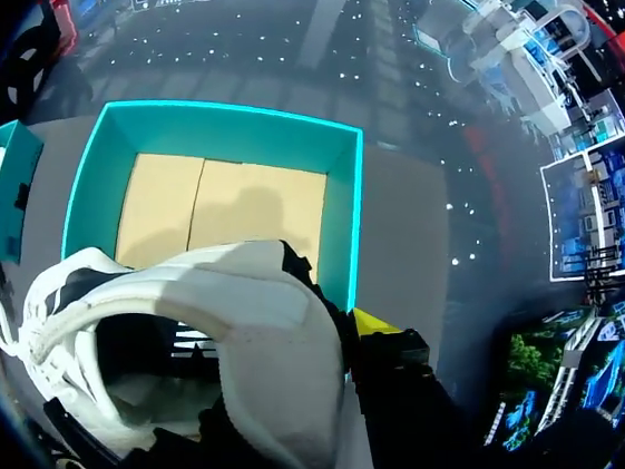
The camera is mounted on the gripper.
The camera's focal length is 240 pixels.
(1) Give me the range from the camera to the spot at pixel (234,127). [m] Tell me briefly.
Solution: Its depth is about 0.273 m.
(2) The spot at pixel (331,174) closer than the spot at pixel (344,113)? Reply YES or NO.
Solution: YES
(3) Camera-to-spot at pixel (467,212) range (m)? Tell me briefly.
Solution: Around 0.477 m.
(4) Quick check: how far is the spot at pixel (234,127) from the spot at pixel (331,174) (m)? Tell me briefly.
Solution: About 0.167 m apart.
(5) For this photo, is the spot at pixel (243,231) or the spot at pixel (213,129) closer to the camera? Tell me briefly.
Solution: The spot at pixel (213,129) sits closer.
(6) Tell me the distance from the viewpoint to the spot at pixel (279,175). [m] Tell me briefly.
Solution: Maybe 0.377 m.
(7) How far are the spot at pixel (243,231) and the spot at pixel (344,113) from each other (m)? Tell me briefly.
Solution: Somewhere around 0.306 m.
